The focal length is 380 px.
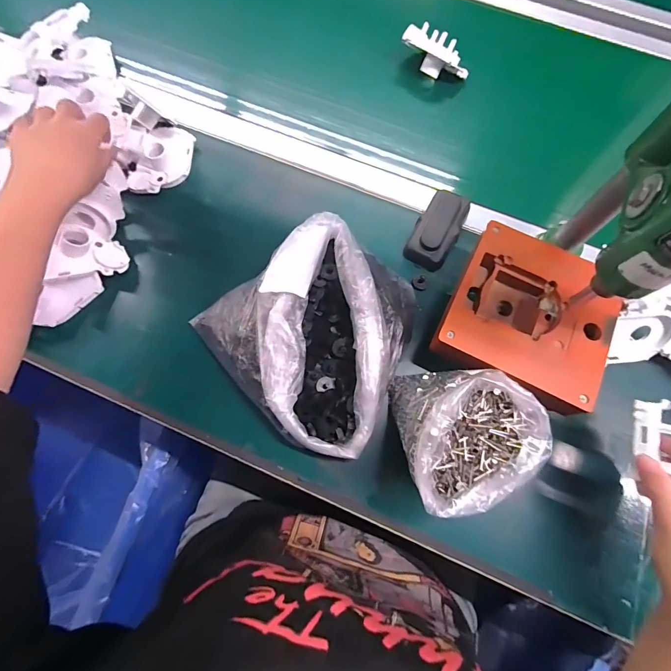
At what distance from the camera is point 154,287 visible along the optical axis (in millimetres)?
451

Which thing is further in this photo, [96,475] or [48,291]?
[96,475]

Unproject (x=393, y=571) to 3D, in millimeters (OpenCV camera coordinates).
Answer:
(58, 225, 390)

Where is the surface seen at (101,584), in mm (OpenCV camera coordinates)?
(-276, 292, 499)

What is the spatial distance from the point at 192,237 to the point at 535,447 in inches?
17.10

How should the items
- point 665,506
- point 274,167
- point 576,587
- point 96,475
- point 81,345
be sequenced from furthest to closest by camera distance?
point 96,475 → point 274,167 → point 81,345 → point 576,587 → point 665,506

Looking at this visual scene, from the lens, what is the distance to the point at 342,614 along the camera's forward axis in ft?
0.85

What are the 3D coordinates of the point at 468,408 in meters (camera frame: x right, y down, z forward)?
(0.116, 0.062, 0.334)

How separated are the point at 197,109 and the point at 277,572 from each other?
1.671ft

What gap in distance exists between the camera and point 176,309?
0.44 meters

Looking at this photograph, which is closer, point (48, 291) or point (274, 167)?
point (48, 291)

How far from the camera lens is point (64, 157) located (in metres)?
0.35

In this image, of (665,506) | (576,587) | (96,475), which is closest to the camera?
(665,506)

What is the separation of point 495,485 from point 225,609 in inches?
8.17

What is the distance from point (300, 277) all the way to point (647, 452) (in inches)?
13.09

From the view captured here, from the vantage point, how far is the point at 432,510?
30.5 centimetres

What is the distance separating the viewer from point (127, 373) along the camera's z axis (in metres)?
0.42

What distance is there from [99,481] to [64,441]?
120mm

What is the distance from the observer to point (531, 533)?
436mm

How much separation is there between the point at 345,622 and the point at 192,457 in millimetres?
406

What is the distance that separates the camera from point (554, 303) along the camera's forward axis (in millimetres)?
373

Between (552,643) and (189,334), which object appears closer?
(189,334)

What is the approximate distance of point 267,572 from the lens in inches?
10.56
